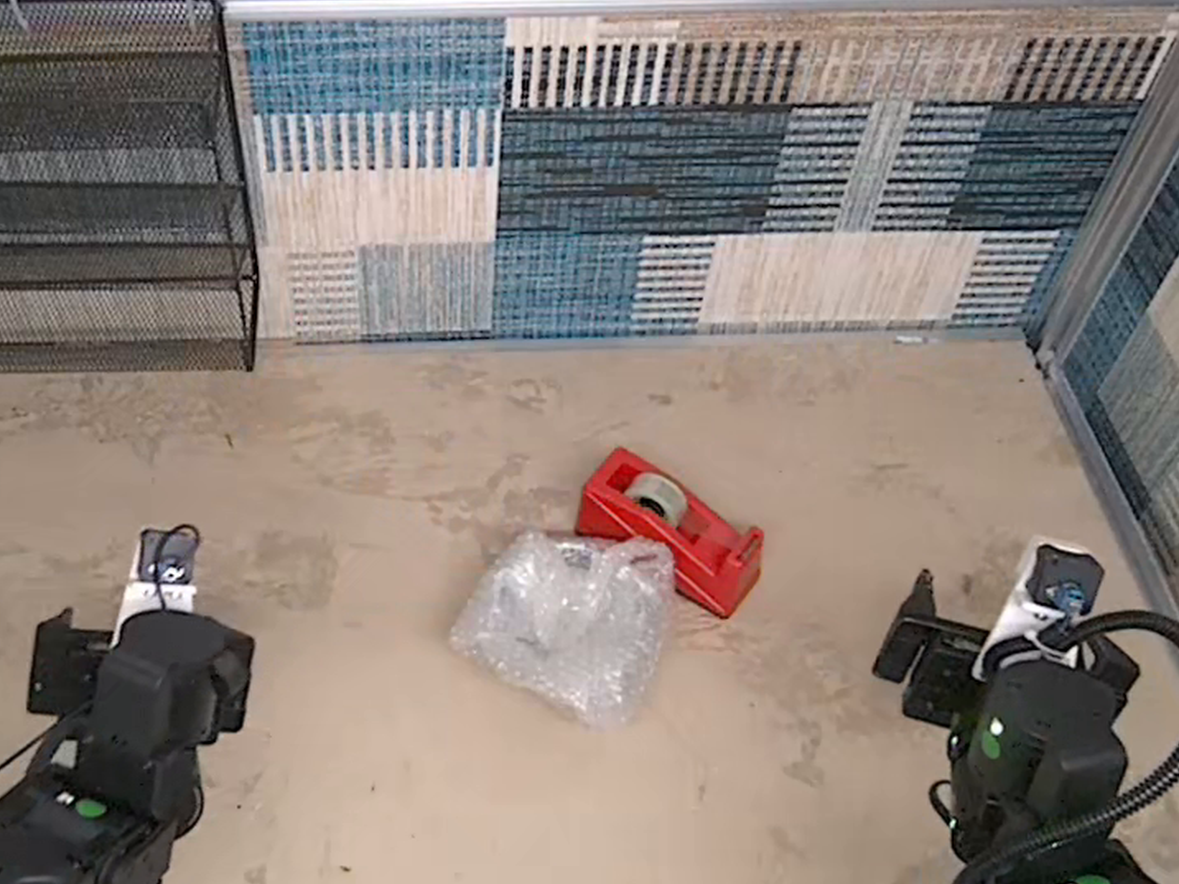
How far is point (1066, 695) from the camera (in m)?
0.643
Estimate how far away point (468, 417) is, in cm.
118.2
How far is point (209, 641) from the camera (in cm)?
68.3
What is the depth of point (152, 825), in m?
0.668
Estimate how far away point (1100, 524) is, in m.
1.097
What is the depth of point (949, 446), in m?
1.145
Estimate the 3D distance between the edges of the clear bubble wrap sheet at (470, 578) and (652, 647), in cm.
15.2
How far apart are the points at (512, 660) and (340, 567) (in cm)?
20.7
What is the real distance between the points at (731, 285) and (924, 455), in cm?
24.7
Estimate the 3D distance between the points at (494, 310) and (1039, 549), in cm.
63.0
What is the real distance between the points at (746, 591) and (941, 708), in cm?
27.9
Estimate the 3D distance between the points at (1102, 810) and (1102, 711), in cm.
5.0
